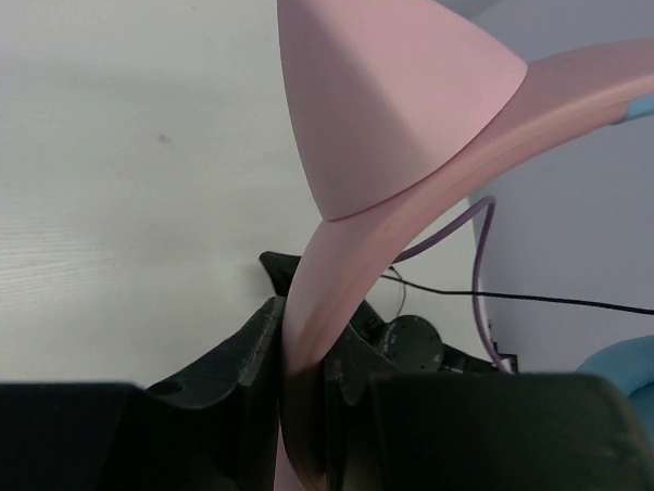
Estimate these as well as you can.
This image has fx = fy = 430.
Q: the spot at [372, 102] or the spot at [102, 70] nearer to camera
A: Checking the spot at [372, 102] against the spot at [102, 70], the one with less depth is the spot at [372, 102].
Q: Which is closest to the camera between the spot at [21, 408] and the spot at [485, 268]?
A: In the comparison between the spot at [21, 408] and the spot at [485, 268], the closer to the camera is the spot at [21, 408].
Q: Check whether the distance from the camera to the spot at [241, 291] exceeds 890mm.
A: no
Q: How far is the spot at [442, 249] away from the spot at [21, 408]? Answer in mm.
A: Between the spot at [442, 249] and the spot at [21, 408], the distance is 839mm.
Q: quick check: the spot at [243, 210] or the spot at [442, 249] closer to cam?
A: Of the spot at [442, 249] and the spot at [243, 210], the one nearer the lens is the spot at [243, 210].
